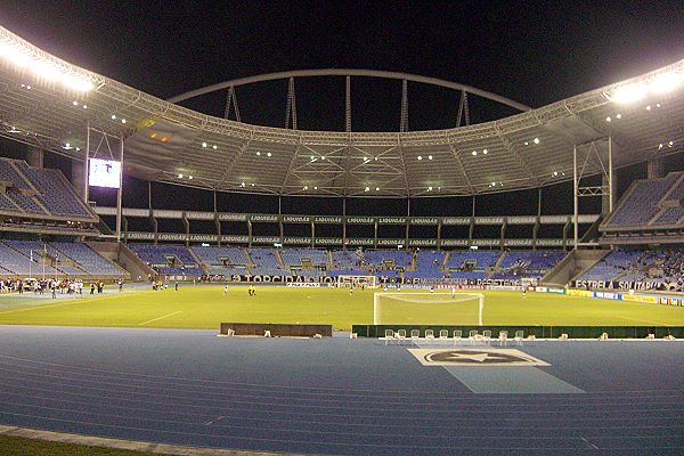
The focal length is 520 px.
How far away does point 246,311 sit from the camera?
33.5m

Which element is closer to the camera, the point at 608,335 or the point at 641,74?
the point at 608,335

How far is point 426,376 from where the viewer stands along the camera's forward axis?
14281 mm

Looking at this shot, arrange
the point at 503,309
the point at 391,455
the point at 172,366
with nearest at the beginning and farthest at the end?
the point at 391,455 → the point at 172,366 → the point at 503,309

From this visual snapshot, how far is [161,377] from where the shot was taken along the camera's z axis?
44.7 ft

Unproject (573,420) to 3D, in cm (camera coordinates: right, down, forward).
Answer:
(458, 379, 1027)

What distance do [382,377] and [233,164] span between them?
62.6 metres

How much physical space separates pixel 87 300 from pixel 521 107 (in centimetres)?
5084

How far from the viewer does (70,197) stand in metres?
65.9

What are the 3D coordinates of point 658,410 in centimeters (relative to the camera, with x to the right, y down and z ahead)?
(666, 385, 1095)

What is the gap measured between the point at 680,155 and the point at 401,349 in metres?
63.0

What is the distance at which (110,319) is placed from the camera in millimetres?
27781

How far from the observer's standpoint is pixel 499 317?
105 ft

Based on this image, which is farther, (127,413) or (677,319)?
(677,319)

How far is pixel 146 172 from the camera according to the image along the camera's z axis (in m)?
75.1

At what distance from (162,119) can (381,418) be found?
172ft

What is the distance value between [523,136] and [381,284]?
26.8 metres

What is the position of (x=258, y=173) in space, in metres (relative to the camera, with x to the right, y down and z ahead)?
(-12.52, -8.09, 77.75)

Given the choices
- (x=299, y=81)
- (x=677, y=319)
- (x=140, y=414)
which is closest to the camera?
(x=140, y=414)

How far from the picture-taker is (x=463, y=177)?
77250 mm

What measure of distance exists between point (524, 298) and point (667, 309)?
557 inches

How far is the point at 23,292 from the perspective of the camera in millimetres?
47812

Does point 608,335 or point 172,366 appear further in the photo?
point 608,335
